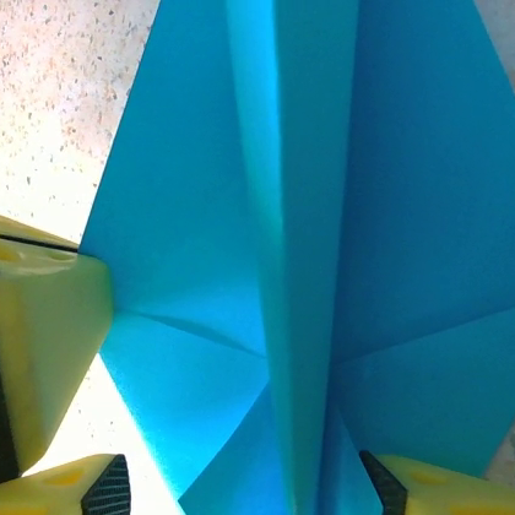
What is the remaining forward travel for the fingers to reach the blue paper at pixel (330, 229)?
14 mm
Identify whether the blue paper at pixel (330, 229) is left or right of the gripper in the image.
Right
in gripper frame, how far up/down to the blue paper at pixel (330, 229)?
Up: 45 mm
